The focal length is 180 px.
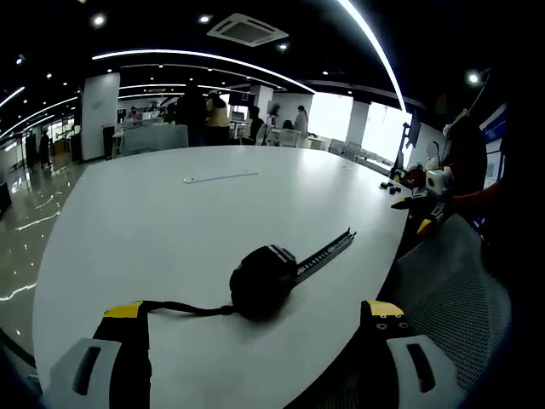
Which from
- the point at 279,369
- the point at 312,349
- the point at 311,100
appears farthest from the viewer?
the point at 311,100

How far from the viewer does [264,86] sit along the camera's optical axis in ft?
19.410

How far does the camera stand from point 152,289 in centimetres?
21.0

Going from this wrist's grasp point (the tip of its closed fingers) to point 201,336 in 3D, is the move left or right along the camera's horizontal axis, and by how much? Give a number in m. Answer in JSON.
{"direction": "left", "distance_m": 0.077}

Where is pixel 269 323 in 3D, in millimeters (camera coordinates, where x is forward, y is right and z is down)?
(203, 8, 137)

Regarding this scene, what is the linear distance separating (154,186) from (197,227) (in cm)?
26.9

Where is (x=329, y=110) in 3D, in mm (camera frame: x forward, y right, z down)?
(5532, 2430, -3889)

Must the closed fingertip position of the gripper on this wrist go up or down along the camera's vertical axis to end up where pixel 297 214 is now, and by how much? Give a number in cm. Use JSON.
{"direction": "up", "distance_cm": 6.2}

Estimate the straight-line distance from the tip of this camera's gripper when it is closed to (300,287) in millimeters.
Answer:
161

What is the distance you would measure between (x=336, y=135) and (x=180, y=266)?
21.932ft

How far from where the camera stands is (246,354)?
0.534ft

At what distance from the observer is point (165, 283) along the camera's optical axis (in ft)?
0.739

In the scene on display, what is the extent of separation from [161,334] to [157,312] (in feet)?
0.110

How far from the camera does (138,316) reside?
0.229 ft

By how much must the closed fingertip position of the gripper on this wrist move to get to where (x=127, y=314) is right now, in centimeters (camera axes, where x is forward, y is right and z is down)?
(-4.9, -7.7, -0.5)

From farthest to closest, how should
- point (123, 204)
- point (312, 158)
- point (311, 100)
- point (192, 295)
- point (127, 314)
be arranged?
1. point (311, 100)
2. point (312, 158)
3. point (123, 204)
4. point (192, 295)
5. point (127, 314)

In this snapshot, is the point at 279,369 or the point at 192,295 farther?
the point at 192,295

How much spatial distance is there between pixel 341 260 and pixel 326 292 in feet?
0.301

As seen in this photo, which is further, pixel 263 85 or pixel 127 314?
pixel 263 85

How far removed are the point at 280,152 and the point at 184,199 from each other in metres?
0.816

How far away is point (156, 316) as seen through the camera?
0.583 ft

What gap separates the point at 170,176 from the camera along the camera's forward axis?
0.554 meters

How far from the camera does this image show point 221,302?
22.1 centimetres

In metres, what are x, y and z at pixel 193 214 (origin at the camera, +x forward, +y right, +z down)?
(0.387, -0.156, -0.004)

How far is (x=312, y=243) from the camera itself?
0.356 m

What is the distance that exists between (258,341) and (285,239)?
209mm

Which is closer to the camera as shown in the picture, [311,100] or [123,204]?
[123,204]
